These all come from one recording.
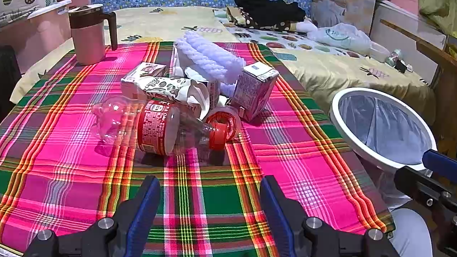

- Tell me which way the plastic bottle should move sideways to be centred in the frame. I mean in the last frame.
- right
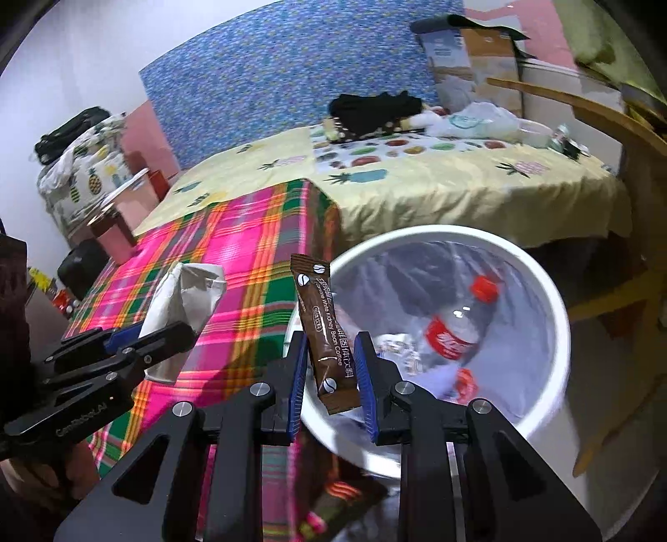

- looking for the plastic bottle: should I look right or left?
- right
